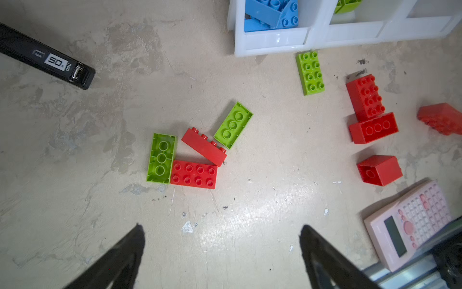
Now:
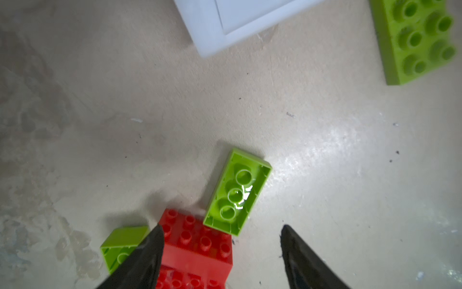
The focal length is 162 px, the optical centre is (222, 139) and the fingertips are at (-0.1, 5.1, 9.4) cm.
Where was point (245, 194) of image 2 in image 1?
[238, 125]
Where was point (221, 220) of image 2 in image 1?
[222, 140]
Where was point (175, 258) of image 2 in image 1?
[197, 143]
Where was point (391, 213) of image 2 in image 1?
[308, 162]
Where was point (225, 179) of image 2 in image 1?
[229, 116]
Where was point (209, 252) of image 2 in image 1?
[215, 146]
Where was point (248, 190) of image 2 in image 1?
[240, 123]
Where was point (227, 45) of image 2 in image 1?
[245, 54]
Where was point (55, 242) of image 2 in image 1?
[109, 137]
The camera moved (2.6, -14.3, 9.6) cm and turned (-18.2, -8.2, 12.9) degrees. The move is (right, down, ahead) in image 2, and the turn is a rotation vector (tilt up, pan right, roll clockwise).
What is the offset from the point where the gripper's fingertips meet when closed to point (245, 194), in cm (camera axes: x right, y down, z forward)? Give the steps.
Match in image 1: (238, 125)
Lens distortion: small
Corrected for the turn = (238, 125) rotated by (18.2, 8.2, -12.9) degrees = (254, 63)
Disparity in y = 63 − 194 = -131 px
Pixels from centre = 63 − 139 = -76 px
Depth = (focal length × move down − pixels from centre × move ahead) ÷ disparity = (162 × (-14.3) − (-76) × 9.6) ÷ (-131) = (-2316.6 − (-729.6)) ÷ (-131) = -1587 ÷ (-131) = 12.1 cm
Right of the camera ≈ 1.8 cm
Down from the camera ≈ 3.8 cm
Offset = (right, down, depth) − fingertips = (1.8, 3.8, 12.1) − (-0.1, 5.1, 9.4) = (1.9, -1.3, 2.7) cm
Would closing now pinch that exact spot? no
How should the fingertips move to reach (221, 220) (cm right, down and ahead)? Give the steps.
Match in image 1: (222, 140)
Lens distortion: small
Corrected for the turn = (222, 140) rotated by (18.2, 8.2, -12.9) degrees = (240, 84)
Disparity in y = 84 − 220 = -136 px
Pixels from centre = 84 − 139 = -55 px
Depth = (focal length × move down − pixels from centre × move ahead) ÷ disparity = (162 × (-14.3) − (-55) × 9.6) ÷ (-136) = (-2316.6 − (-528)) ÷ (-136) = -1788.6 ÷ (-136) = 13.2 cm
Right of the camera ≈ 0.0 cm
Down from the camera ≈ 6.2 cm
Offset = (right, down, depth) − fingertips = (0.0, 6.2, 13.2) − (-0.1, 5.1, 9.4) = (0.1, 1.1, 3.8) cm
Would closing now pinch that exact spot? no
